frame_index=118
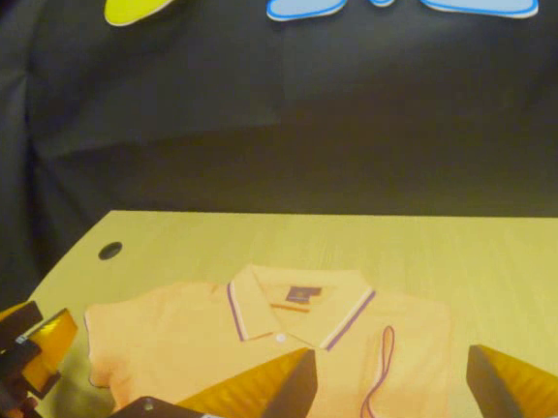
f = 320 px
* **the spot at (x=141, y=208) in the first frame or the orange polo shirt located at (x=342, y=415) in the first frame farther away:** The spot at (x=141, y=208) in the first frame.
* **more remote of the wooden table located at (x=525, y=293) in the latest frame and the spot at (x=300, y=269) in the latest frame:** The spot at (x=300, y=269) in the latest frame.
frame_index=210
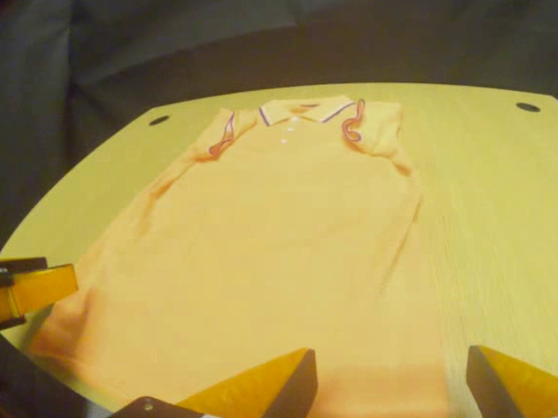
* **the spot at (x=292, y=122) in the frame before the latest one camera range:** 431 mm.
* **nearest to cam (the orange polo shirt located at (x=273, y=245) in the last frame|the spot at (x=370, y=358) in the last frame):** The spot at (x=370, y=358) in the last frame.
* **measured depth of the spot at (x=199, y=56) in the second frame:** 711 mm.
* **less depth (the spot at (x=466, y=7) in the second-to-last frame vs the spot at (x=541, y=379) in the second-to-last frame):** The spot at (x=541, y=379) in the second-to-last frame.
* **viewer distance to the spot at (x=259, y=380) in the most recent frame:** 114 mm.
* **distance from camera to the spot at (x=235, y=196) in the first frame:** 541 mm.
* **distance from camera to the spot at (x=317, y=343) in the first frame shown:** 284 mm.
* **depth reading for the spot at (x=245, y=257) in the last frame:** 274 mm.
